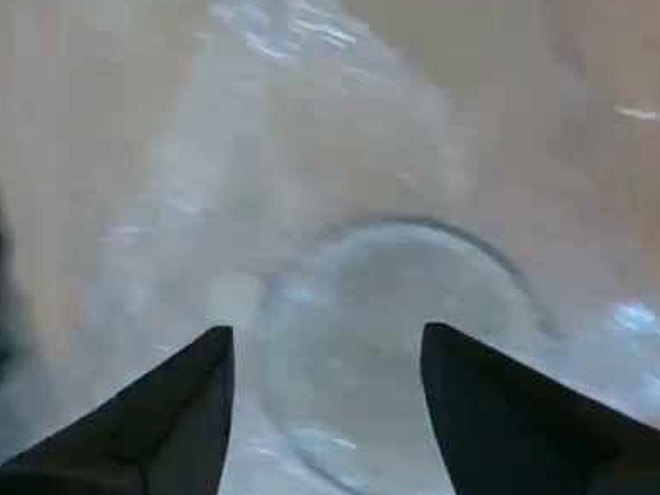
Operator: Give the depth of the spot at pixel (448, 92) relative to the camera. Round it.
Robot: 27 cm
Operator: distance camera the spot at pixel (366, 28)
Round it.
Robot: 27 cm
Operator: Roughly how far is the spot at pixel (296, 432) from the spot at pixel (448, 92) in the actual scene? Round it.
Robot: 18 cm
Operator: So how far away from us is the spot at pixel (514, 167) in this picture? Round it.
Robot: 26 cm
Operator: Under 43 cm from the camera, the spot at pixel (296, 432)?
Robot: yes
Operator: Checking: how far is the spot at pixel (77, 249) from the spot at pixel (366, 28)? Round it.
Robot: 19 cm
